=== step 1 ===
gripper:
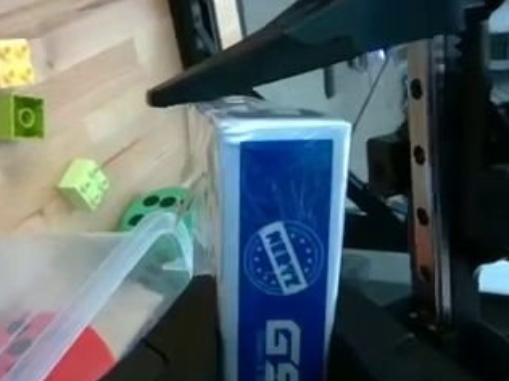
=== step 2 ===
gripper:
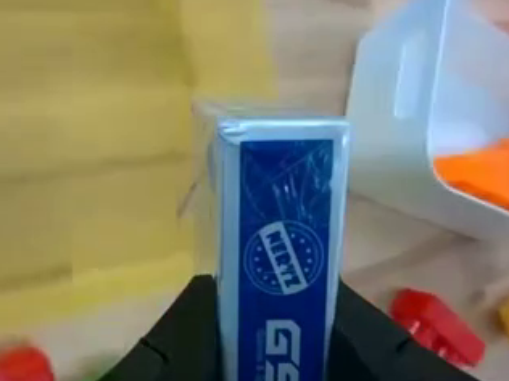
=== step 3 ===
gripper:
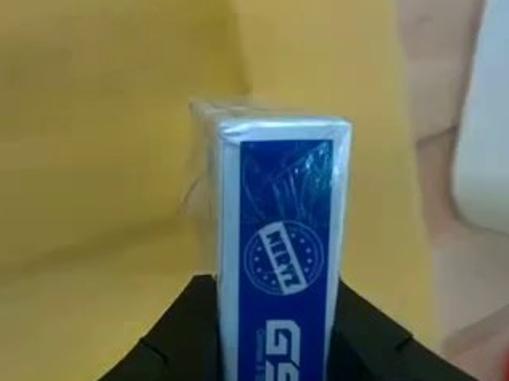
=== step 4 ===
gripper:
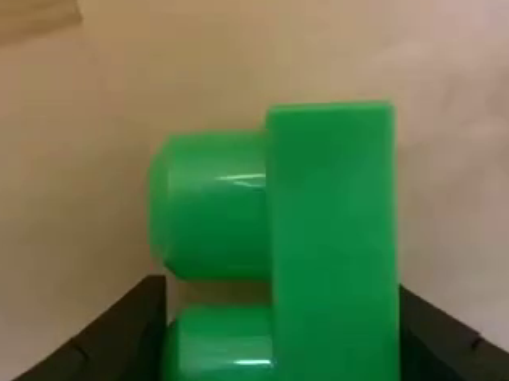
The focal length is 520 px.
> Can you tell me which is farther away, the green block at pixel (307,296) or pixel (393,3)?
Pixel (393,3).
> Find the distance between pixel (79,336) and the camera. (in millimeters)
74 mm.
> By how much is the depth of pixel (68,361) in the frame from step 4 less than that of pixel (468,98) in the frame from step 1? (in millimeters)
86 mm.
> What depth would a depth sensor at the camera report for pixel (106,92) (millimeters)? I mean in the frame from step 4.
104 mm.
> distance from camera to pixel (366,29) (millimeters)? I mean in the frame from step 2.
386 mm.
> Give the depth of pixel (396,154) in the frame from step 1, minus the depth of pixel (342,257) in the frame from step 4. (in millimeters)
113 mm.
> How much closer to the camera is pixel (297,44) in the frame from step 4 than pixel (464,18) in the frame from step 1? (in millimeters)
36 mm.
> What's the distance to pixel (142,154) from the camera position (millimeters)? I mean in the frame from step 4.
107 mm.
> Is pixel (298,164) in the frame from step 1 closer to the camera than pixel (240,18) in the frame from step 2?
Yep.
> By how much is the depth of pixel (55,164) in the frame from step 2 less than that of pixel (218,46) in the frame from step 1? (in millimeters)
371 mm.
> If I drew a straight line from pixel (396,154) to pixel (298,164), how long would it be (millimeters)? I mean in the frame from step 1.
130 mm.
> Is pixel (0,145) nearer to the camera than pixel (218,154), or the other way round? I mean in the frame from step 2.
Pixel (218,154).
